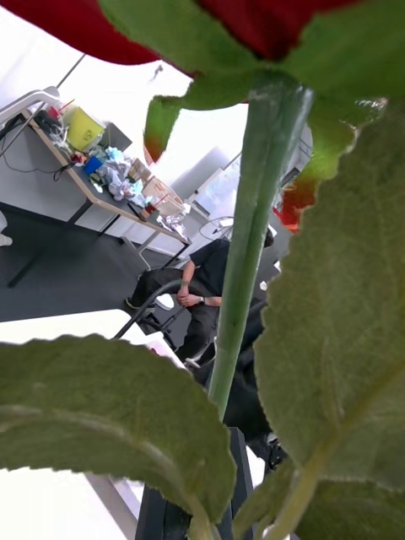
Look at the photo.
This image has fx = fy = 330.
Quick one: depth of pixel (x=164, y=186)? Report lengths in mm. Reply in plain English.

From the lens, pixel (x=164, y=186) is about 2702 mm away.

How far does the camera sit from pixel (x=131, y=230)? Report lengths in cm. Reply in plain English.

Relative to the camera, pixel (x=131, y=230) sits at a depth of 391.4 cm.

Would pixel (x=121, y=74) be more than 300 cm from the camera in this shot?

No.

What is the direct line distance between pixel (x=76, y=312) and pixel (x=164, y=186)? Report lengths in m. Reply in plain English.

Between pixel (x=76, y=312) and pixel (x=164, y=186), the distance is 1.221 m.

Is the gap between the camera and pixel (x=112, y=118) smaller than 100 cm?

No.

